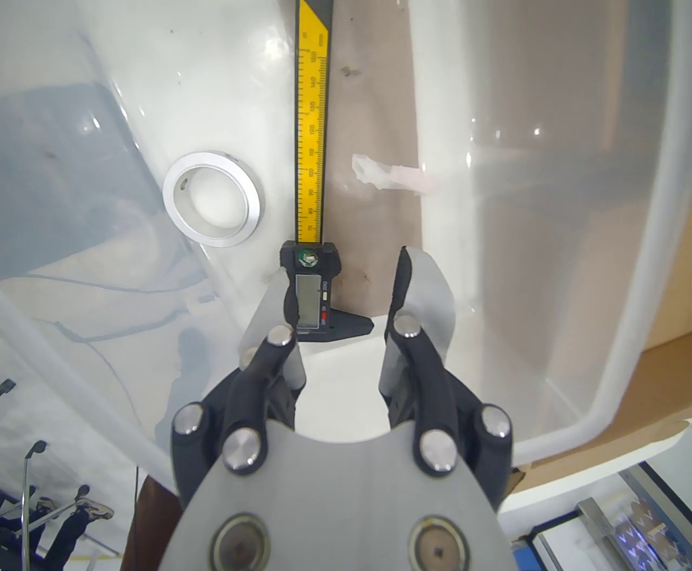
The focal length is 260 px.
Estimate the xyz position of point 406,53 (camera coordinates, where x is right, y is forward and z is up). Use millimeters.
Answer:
(29, 118, 105)

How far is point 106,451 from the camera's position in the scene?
4.118ft

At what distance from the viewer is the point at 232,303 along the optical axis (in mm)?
170

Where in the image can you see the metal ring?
[213, 233]

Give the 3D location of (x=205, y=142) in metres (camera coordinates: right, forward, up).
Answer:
(-0.071, 0.127, 0.067)

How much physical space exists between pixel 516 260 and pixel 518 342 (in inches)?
2.00

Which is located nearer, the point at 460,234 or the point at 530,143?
the point at 530,143

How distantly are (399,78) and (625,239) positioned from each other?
0.116 metres

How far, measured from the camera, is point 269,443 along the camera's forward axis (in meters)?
0.058

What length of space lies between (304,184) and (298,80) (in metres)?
0.045

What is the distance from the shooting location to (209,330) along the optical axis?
0.169m

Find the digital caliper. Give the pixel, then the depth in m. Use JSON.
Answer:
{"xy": [309, 134], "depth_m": 0.122}

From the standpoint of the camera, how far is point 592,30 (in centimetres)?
7.3

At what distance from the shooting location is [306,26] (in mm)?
103

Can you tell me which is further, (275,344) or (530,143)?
(530,143)

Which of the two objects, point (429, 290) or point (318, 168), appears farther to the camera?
point (318, 168)

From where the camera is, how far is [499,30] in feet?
0.362

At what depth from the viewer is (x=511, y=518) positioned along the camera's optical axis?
2.516 metres

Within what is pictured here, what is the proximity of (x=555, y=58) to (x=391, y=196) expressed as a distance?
87mm
